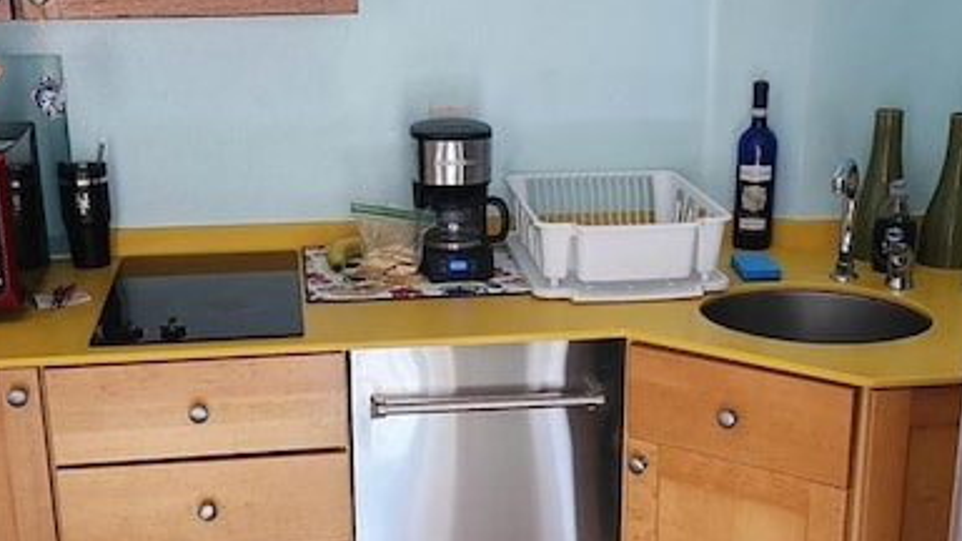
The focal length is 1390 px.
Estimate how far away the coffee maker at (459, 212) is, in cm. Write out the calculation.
Edges: (451, 117), (467, 286)
Real size ~ 30.3 cm
Size in the image = sqrt((467 - 451)**2 + (286 - 117)**2) = 170 px
Depth = focal length * real size / size in the image = 1390 * 30.3 / 170 = 247.7 cm
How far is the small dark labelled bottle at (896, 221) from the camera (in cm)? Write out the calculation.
Edges: (890, 182), (887, 276)
Real size ~ 16.6 cm
Size in the image = sqrt((890 - 887)**2 + (276 - 182)**2) = 94 px
Depth = focal length * real size / size in the image = 1390 * 16.6 / 94 = 245.5 cm
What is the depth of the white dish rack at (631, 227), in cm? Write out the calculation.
Edges: (511, 238), (727, 232)
Real size ~ 37.0 cm
Size in the image = sqrt((727 - 511)**2 + (238 - 232)**2) = 216 px
Depth = focal length * real size / size in the image = 1390 * 37.0 / 216 = 238.1 cm
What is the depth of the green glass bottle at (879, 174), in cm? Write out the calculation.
Edges: (896, 106), (865, 261)
Real size ~ 28.3 cm
Size in the image = sqrt((896 - 865)**2 + (261 - 106)**2) = 158 px
Depth = focal length * real size / size in the image = 1390 * 28.3 / 158 = 249.0 cm
